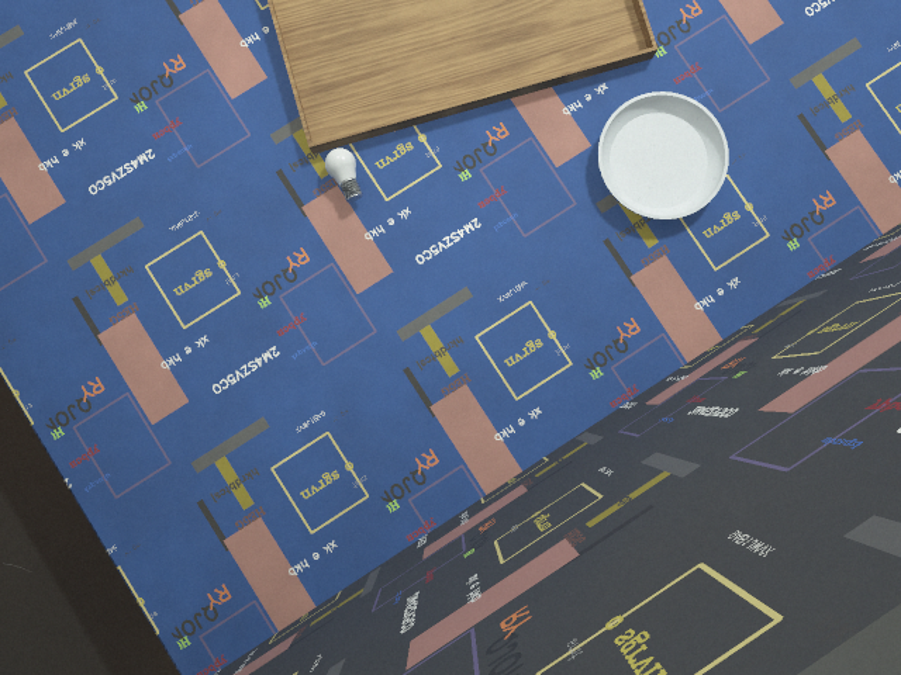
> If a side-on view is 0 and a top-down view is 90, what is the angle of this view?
86 deg
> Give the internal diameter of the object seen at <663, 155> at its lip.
8.1 cm
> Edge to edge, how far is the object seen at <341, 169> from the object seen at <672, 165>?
15.5 cm
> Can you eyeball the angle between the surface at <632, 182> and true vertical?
90 deg
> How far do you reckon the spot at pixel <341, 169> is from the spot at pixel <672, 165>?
21.8 cm
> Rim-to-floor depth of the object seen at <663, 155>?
1.1 cm
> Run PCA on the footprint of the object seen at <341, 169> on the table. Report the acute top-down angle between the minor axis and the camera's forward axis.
67 deg
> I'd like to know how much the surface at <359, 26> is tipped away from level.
0 deg
